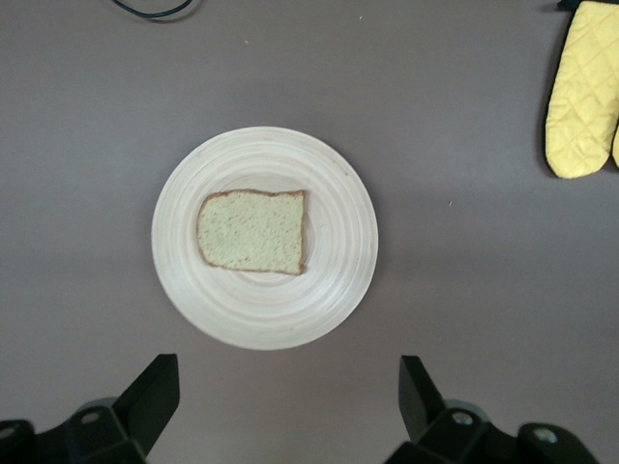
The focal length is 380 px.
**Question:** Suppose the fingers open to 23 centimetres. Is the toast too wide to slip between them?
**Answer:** nope

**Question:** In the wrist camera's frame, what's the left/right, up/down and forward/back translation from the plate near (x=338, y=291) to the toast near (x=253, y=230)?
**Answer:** 11.6 centimetres to the left, 8.6 centimetres up and 2.5 centimetres back

